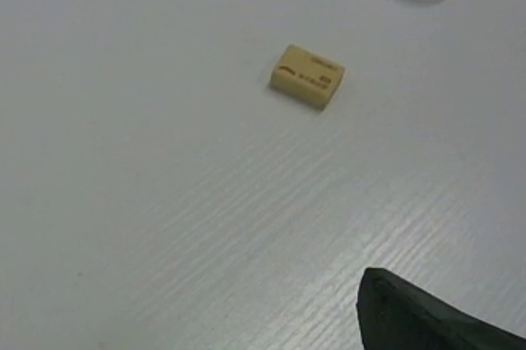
Question: the tan block eraser near x=309, y=78, width
[centimeters]
Answer: 3.2 cm

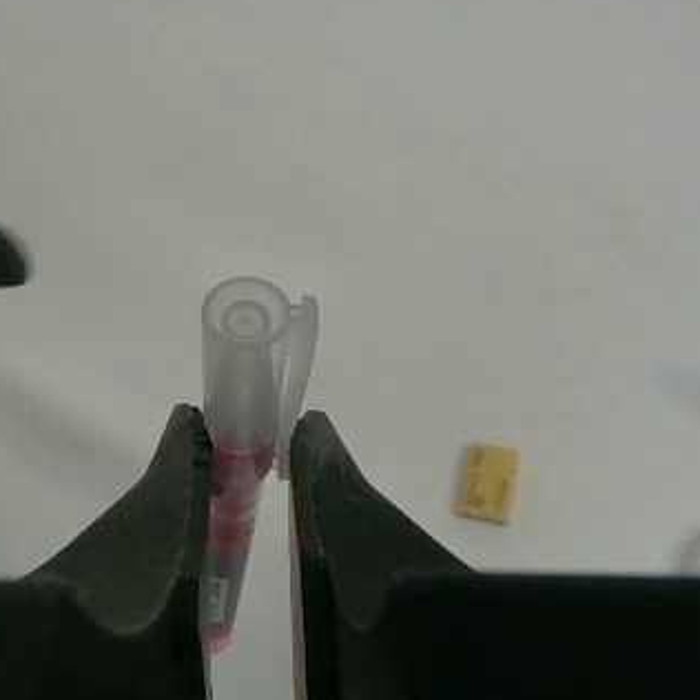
Question: the tan eraser near x=488, y=475, width
[centimeters]
Answer: 2.4 cm

